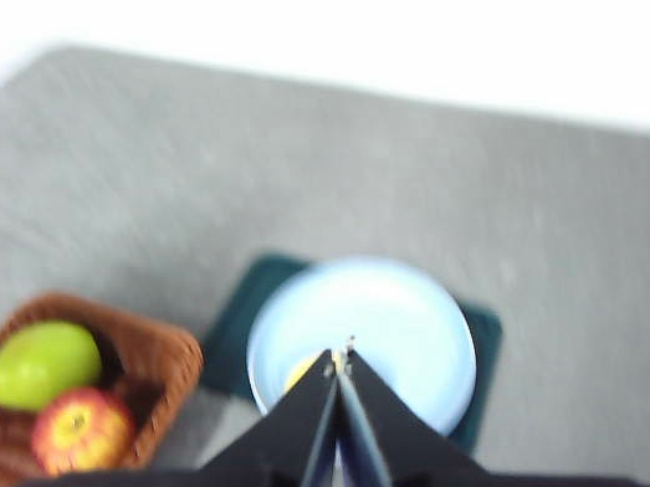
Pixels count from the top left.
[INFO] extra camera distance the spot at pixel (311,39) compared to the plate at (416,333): 27 centimetres
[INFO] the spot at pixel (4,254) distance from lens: 65 centimetres
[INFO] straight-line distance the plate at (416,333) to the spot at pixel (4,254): 48 centimetres
